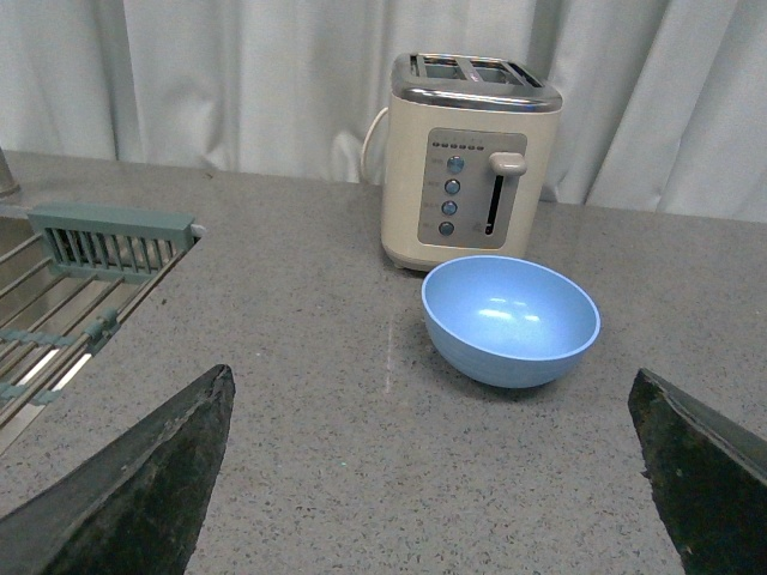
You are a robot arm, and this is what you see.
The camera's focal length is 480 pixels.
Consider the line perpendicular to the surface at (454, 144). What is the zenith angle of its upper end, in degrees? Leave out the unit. 89
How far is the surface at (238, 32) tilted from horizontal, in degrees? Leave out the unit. 88
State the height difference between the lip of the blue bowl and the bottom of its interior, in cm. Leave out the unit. 5.2
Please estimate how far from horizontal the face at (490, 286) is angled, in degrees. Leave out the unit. 65
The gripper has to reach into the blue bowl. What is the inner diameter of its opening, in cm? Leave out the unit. 13.2
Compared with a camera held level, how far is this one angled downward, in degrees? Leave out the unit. 32
